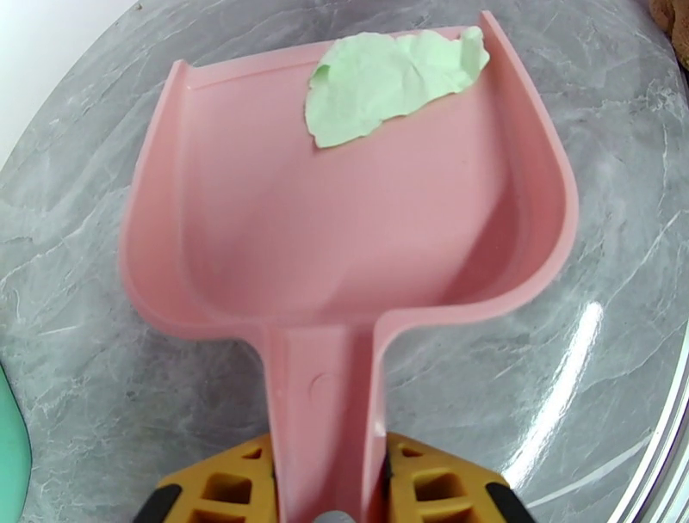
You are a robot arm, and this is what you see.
**how far away is pixel (x=162, y=55) from the camera in this shot
A rough figure will do.**
approximately 0.27 meters

**Guess how far pixel (x=166, y=146) is from the lens. A rough figure will do.**
approximately 0.13 meters

**Check which of pixel (x=339, y=411) and pixel (x=543, y=95) is farther from the camera.**
pixel (x=543, y=95)

**depth of pixel (x=499, y=169)
A rough figure will do.**
approximately 0.11 meters

**farther from camera: pixel (x=252, y=388) than pixel (x=288, y=396)? Yes or no?**
yes

**Please give distance of pixel (x=288, y=396) from pixel (x=499, y=169). A rough figure will do.**
approximately 0.10 meters

**Please estimate how far pixel (x=252, y=388) lies from pixel (x=339, y=411). A rough figure will do.**
approximately 0.12 meters

